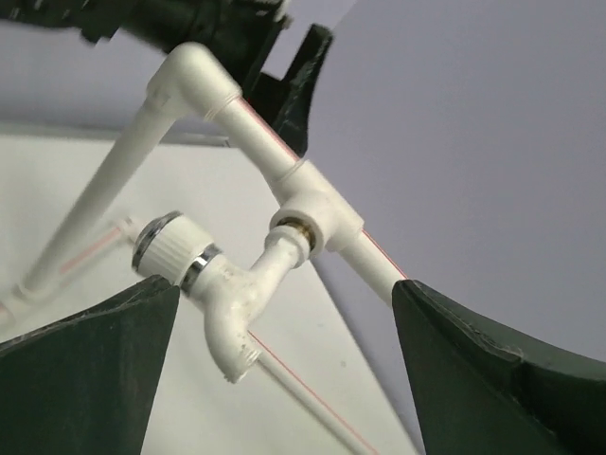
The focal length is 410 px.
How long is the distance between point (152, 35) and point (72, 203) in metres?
0.413

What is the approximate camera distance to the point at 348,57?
81.6 centimetres

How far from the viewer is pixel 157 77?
0.267 meters

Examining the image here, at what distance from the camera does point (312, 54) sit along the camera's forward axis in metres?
0.308

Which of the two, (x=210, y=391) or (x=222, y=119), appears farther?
(x=210, y=391)

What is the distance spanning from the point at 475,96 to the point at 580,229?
0.262 m

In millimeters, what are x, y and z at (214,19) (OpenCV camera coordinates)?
(-62, -145, 280)

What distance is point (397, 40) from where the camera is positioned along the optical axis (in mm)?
750

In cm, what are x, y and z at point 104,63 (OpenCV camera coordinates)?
(-31.2, -25.7, 62.6)

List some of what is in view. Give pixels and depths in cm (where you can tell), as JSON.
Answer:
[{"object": "ribbed round knob", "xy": [168, 245], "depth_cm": 19.4}, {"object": "white water faucet", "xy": [244, 284]}]

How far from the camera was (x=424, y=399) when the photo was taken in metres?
0.114

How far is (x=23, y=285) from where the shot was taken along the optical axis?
0.445 metres

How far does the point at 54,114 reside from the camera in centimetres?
65.8

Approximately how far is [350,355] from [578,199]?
48.5 centimetres

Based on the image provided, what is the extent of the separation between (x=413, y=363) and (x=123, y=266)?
0.553 meters

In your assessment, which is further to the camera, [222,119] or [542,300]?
[542,300]

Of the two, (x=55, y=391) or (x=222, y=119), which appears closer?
(x=55, y=391)

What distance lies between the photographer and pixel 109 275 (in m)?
0.567
